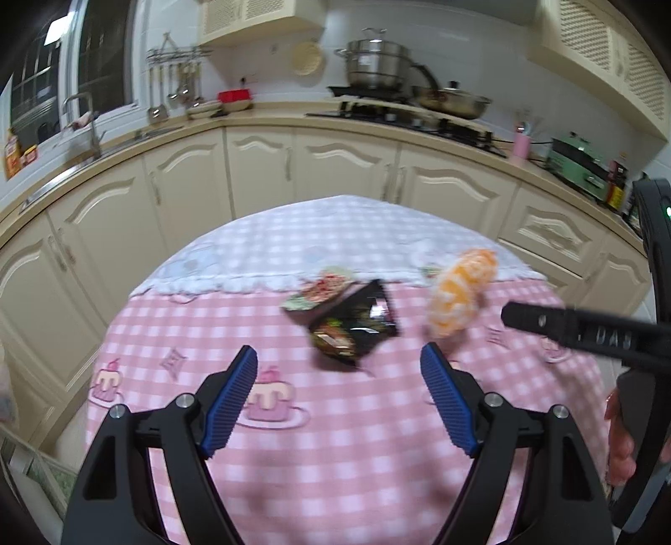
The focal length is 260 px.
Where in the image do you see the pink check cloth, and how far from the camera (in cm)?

(335, 461), 13.9 cm

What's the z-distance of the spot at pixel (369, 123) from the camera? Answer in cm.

74.3 cm

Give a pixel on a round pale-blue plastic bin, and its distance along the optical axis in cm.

I don't see any round pale-blue plastic bin in this image.

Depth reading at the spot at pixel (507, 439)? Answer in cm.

5.2 cm

